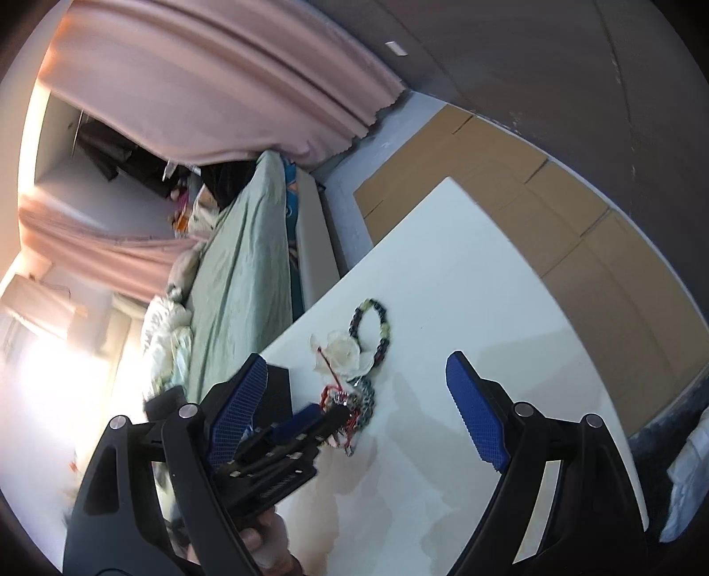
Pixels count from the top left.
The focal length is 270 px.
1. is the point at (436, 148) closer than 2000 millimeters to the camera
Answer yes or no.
Yes
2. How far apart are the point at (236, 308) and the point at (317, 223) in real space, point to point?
59.3 centimeters
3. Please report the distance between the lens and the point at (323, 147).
150.7 centimeters
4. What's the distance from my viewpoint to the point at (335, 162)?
165.4 centimeters
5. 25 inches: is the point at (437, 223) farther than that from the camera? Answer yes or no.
No
